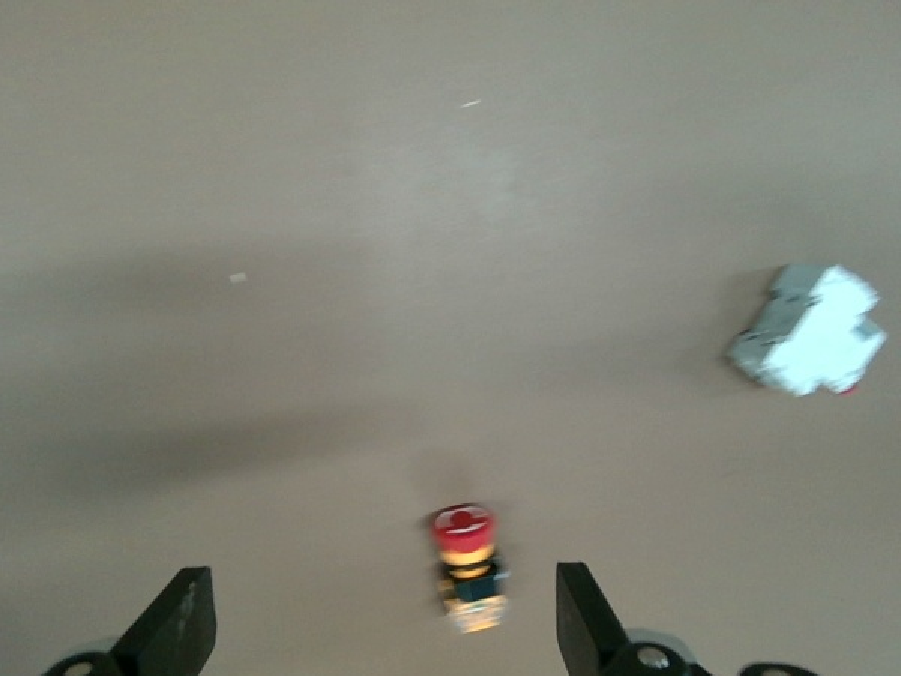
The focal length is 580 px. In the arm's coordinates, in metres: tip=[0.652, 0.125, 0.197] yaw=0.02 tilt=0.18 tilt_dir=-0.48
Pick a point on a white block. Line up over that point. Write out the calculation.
White block: at (810, 332)
Where the gripper would land: (352, 396)
Gap right in the image ≈ 0.290 m
Gap up in the image ≈ 0.035 m
Image right, in the arm's axes = (cos(yaw), sin(yaw)) = (cos(0.02), sin(0.02)) = (1.000, 0.020)
Image up, in the arm's axes = (-sin(yaw), cos(yaw)) = (-0.020, 1.000)
Move = gap right × image right + gap up × image up = 0.290 × (1.000, 0.020) + 0.035 × (-0.020, 1.000) = (0.289, 0.041) m
Goal = tip + move = (0.652, 0.125) + (0.289, 0.041) = (0.941, 0.166) m
Length of the move = √(0.289² + 0.041²) = 0.292 m
Lined up to begin with (within 0.02 m)? 0.292 ≥ 0.02, so no
